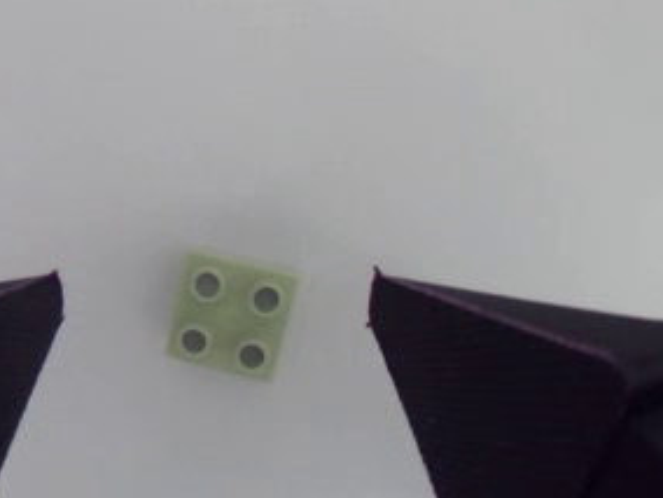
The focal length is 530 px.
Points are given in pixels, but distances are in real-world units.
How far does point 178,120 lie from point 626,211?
0.158 metres

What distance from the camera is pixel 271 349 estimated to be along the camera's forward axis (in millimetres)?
149

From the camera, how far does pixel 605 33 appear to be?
0.545 ft

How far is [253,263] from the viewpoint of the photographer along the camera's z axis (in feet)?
0.525

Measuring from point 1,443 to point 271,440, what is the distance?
0.099 metres

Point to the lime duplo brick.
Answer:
[236, 323]

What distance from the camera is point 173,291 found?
159mm

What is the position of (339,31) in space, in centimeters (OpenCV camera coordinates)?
(0.4, -6.8, 15.8)

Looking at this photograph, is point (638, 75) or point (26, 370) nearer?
point (26, 370)

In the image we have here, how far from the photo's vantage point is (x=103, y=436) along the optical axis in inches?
6.31

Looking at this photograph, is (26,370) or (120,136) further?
(120,136)

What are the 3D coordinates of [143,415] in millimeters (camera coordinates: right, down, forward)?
(-58, 57, 161)

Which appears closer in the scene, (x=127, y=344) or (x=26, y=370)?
(x=26, y=370)

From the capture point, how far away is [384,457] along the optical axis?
168 millimetres

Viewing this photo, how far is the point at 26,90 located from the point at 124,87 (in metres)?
0.037

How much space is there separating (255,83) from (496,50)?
0.081 meters

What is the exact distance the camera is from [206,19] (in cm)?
15.5

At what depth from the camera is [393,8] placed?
0.159 metres
